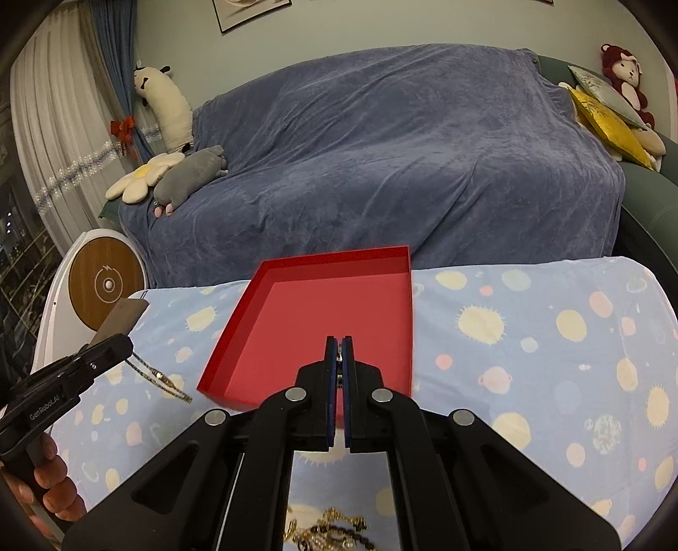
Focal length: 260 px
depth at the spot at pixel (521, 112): 75.3 centimeters.
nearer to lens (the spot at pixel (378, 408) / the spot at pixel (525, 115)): The spot at pixel (378, 408).
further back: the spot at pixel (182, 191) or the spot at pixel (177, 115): The spot at pixel (177, 115).
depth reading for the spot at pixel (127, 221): 96.8 centimeters.
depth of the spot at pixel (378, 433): 6.6 centimeters.
